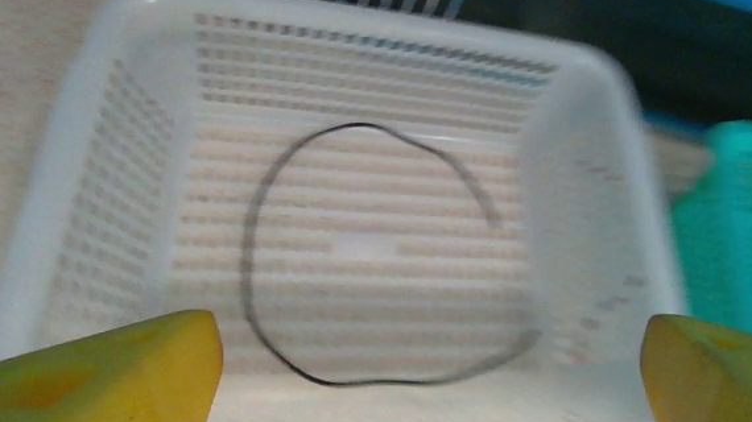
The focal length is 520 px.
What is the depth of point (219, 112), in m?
0.379
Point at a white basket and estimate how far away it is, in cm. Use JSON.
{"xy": [581, 194], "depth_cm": 37.6}
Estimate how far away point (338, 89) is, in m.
0.380
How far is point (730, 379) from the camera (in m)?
0.068
